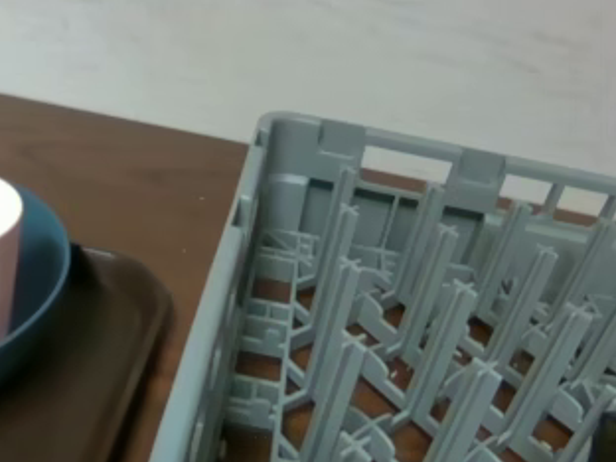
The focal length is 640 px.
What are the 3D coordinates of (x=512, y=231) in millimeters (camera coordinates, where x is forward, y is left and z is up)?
(408, -126, -1)

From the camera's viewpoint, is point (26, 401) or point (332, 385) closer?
point (332, 385)

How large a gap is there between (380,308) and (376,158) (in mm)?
250

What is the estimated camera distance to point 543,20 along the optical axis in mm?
547

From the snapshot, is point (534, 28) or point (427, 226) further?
point (534, 28)

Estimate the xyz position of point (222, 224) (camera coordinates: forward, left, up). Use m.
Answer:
(0.474, 0.065, 0.005)

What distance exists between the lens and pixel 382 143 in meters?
0.399

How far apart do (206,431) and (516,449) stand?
183 millimetres

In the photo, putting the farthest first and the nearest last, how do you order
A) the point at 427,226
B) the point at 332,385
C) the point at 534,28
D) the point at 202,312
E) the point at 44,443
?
the point at 534,28 > the point at 427,226 > the point at 44,443 > the point at 332,385 > the point at 202,312

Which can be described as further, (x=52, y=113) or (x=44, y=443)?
(x=52, y=113)

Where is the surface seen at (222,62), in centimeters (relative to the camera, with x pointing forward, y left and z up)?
(57.3, 7.8, 15.2)

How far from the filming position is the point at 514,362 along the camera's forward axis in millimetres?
392

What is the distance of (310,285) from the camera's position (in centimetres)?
39.4

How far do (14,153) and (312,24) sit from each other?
27.1 cm

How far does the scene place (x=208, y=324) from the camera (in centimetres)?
21.5

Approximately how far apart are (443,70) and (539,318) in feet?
0.818

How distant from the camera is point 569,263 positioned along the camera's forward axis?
1.377 feet

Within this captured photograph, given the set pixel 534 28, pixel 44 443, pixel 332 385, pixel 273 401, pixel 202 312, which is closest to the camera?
pixel 202 312

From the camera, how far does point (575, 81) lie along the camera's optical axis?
0.571 meters

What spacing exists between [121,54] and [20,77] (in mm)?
103

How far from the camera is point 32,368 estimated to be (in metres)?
0.311

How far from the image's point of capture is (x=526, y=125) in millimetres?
591

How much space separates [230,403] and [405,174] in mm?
373
